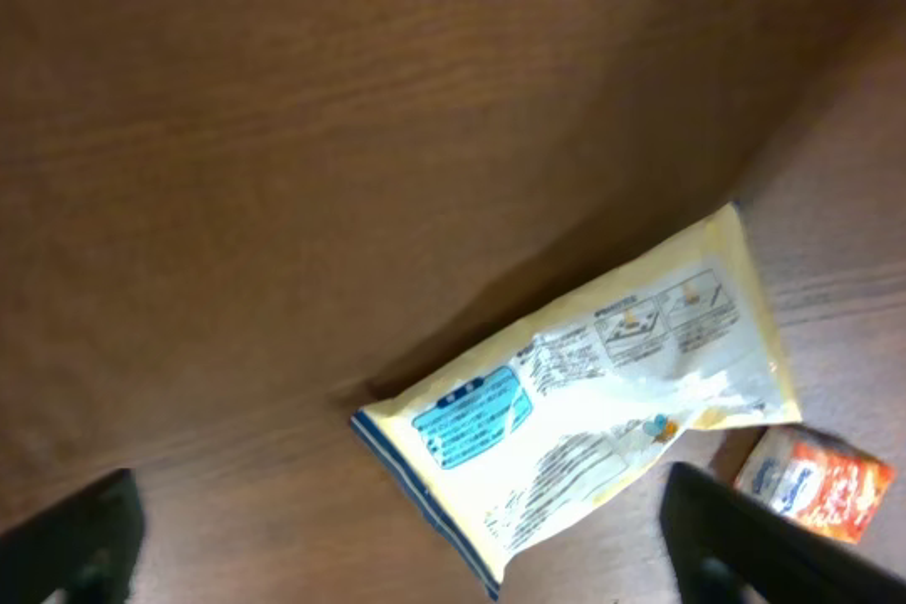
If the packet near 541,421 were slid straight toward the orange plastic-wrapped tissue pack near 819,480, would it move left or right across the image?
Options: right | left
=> right
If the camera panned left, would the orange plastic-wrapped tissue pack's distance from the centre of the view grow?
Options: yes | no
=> yes
